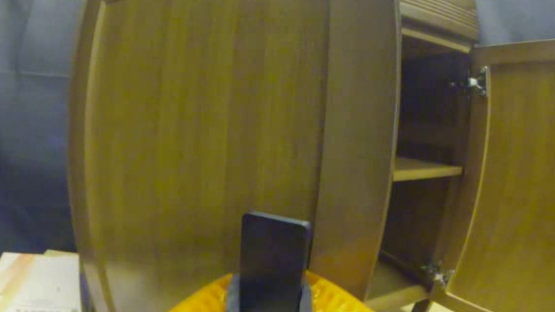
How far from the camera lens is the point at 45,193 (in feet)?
2.226

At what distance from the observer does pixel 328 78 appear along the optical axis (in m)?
0.143

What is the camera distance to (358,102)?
0.135 meters

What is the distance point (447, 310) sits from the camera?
592 millimetres

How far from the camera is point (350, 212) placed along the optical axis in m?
0.141

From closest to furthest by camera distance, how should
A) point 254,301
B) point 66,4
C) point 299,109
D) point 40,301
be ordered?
point 254,301
point 299,109
point 40,301
point 66,4

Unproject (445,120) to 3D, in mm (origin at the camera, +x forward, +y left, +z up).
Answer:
(522, -315, 68)

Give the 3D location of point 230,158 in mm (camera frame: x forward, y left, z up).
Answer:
(167, 25, -2)

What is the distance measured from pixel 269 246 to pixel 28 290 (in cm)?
54.2

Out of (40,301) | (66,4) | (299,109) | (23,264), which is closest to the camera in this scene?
(299,109)

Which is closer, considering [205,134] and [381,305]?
[205,134]

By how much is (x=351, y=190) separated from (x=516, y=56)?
451 mm

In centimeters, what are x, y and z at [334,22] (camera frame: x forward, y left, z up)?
(13.5, -2.8, 7.2)

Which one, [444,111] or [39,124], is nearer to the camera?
[444,111]

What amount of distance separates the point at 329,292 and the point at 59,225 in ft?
2.861

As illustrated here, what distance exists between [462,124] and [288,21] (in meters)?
0.466

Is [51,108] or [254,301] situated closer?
[254,301]

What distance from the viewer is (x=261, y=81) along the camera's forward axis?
155mm

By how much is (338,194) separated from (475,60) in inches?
18.54

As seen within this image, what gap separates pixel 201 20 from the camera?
0.535 ft

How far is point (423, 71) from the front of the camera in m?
0.569

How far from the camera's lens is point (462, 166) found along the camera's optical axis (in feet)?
1.586

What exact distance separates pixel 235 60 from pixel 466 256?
0.554m
